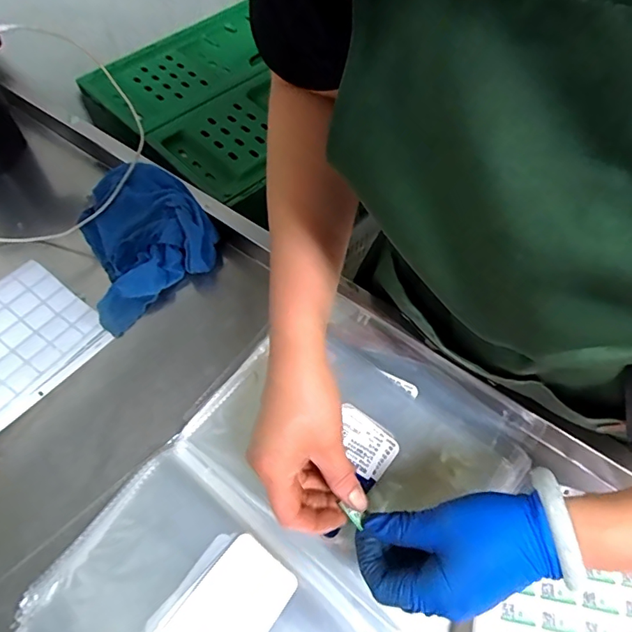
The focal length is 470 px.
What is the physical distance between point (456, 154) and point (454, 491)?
1.046 feet

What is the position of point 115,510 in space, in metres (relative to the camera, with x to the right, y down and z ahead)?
(-0.170, 0.165, 0.402)

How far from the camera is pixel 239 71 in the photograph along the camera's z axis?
2.475ft

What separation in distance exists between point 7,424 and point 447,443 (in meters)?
0.41

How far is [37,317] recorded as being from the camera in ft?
1.62

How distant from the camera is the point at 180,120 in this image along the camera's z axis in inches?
27.03

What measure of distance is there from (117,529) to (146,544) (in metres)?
0.03

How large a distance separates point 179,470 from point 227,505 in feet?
0.18

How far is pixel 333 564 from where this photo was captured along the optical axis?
1.275 ft

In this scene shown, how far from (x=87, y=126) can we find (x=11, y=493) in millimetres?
463

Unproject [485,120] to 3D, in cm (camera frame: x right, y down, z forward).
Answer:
(6.6, -7.7, 18.5)

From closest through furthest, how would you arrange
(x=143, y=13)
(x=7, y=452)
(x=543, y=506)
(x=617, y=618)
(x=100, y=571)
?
(x=543, y=506), (x=617, y=618), (x=100, y=571), (x=7, y=452), (x=143, y=13)

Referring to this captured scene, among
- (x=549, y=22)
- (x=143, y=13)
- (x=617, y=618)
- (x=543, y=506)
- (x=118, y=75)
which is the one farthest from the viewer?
(x=143, y=13)

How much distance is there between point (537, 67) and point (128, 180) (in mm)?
468

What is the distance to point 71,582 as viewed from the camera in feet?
1.25

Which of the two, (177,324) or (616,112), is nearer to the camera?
(616,112)

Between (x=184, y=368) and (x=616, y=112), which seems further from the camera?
(x=184, y=368)

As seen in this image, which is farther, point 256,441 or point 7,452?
point 7,452

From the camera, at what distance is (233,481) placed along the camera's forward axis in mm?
417

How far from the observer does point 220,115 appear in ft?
2.26

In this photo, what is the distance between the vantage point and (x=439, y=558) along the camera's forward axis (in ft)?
0.98

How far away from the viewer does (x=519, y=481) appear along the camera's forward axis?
0.43m

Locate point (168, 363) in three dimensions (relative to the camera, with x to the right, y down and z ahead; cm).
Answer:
(-15.4, 5.0, 49.4)
